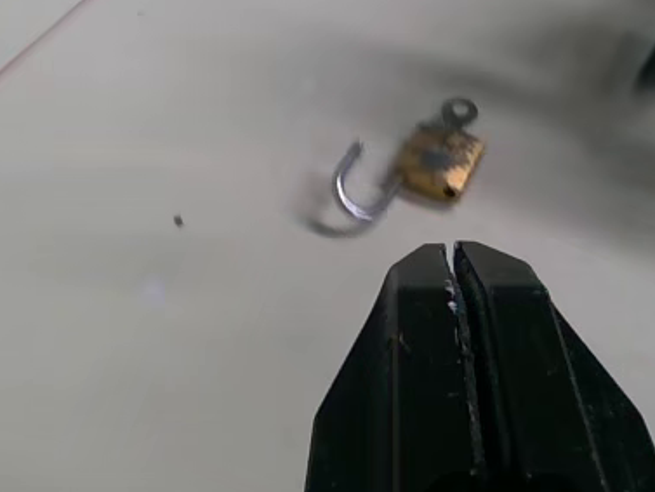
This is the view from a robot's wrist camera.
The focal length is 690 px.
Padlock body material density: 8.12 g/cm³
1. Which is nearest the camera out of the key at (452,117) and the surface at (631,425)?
the surface at (631,425)
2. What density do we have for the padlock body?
8.12 g/cm³
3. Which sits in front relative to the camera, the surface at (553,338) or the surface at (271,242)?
the surface at (553,338)
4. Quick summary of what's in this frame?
A worn brass-coloured padlock with a key in it lies on a pale surface, in front of a black two-jaw gripper.
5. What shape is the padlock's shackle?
U-shaped, like a hook
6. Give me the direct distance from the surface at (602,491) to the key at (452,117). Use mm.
180 mm
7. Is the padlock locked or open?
Open
